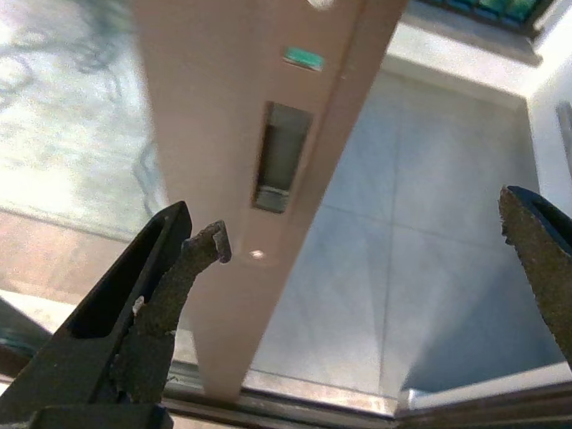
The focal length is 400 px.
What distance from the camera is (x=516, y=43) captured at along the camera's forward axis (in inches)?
82.88

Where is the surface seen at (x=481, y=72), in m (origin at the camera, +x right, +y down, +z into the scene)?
(1.109, -0.812, 2.175)

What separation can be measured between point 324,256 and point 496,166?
107.2 centimetres

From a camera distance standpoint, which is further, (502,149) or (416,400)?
(502,149)

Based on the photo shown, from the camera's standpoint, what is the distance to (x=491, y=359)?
142.1cm

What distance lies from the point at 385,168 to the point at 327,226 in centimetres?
42.9

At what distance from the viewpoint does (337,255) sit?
1505 millimetres

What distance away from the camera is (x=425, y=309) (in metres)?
1.470

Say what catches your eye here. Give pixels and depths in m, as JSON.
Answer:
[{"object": "floor track", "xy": [306, 406], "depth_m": 1.218}]

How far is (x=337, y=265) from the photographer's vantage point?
1484mm

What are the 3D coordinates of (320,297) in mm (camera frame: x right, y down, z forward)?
(125, 294, 1412)

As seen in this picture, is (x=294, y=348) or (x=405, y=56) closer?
(x=294, y=348)

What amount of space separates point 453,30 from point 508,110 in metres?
0.543

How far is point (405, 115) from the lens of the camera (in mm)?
1948

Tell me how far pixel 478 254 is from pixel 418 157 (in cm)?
52.1

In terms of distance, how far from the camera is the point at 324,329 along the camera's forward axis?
1.360 m

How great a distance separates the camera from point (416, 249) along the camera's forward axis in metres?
1.591
